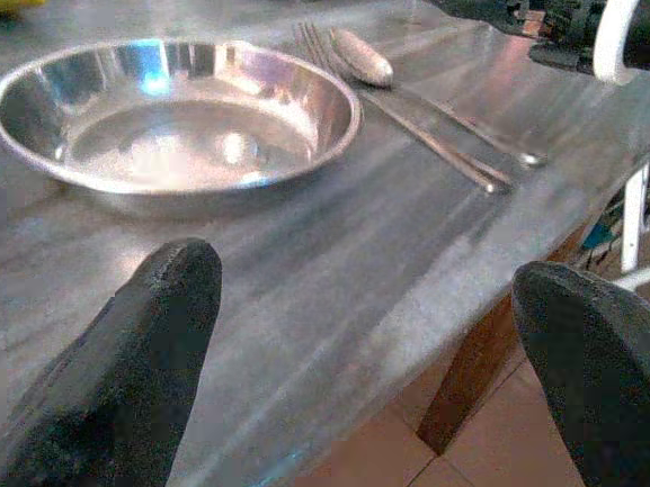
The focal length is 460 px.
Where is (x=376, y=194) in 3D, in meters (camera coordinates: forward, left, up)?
(0.219, -0.025, 0.024)

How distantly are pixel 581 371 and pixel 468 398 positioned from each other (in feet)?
2.331

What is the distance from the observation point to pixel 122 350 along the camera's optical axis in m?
0.063

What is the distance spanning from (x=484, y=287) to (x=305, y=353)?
0.080m

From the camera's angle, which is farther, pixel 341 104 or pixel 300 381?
pixel 341 104

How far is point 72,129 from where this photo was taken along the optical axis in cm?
20.8

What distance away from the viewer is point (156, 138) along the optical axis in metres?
0.224

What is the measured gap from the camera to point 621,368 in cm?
6.7

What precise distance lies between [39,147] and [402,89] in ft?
0.753

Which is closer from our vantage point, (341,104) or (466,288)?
(466,288)

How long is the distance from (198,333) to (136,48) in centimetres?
20.8

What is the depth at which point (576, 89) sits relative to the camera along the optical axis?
1.222ft

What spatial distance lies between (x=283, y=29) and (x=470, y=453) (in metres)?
0.845

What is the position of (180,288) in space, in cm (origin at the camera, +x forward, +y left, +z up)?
(8.1, 2.5, -0.8)

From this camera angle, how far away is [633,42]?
0.663 feet

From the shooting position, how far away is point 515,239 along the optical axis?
0.208m

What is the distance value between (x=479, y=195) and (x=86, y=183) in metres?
0.176

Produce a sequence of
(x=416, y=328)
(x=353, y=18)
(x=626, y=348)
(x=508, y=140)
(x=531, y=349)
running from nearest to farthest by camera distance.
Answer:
(x=626, y=348) → (x=531, y=349) → (x=416, y=328) → (x=508, y=140) → (x=353, y=18)

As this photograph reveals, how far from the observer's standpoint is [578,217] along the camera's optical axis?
0.228m

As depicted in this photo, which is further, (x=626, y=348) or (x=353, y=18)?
(x=353, y=18)

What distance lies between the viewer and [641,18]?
196 mm

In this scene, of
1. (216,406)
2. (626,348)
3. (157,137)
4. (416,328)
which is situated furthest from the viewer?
(157,137)

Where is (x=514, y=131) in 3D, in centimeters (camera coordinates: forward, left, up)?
(29.3, -12.3, 7.3)
